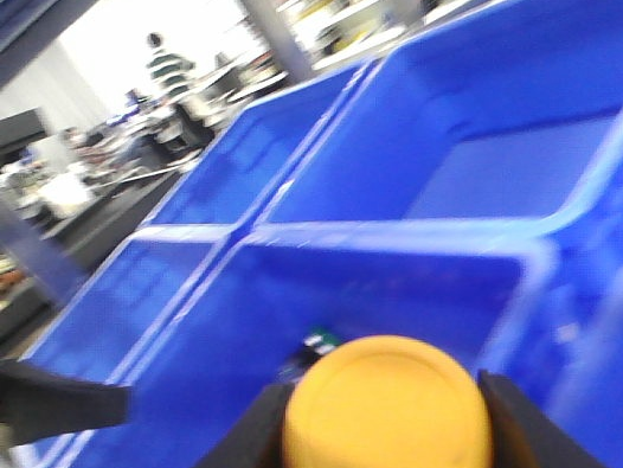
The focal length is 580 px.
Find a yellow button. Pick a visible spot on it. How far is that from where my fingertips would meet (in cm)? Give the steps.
Where the fingertips would meet: pixel (390, 423), depth ≈ 11.7 cm
Yellow button: pixel (387, 448), depth ≈ 10.1 cm
Forward = object depth - fingertip depth = 10.1 - 11.7 = -1.6 cm
Right of the fingertips ≈ -0.1 cm
Down from the fingertips ≈ 0.0 cm
Distance = √(forward² + right² + down²) = √((-1.6)² + (-0.1)² + 0.0²) = 1.6 cm
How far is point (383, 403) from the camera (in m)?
0.104
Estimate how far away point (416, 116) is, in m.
0.787
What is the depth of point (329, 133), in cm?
71.0
